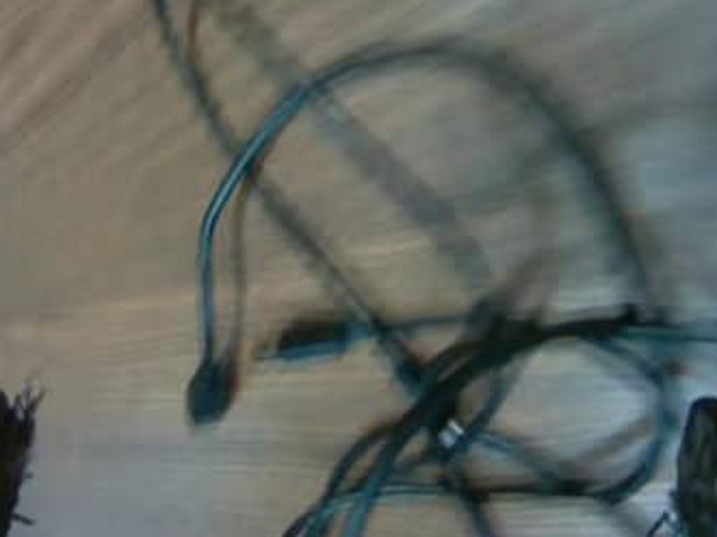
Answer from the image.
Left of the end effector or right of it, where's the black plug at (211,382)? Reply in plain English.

The black plug at (211,382) is positioned to the gripper's left.

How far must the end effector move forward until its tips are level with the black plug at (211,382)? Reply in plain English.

Measured along the approach axis, the fingertips are short of the black plug at (211,382) by 162 mm.

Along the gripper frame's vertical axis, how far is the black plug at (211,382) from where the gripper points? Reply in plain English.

The up/down offset of the black plug at (211,382) from the tool axis, in the gripper's own frame, is 134 mm down.

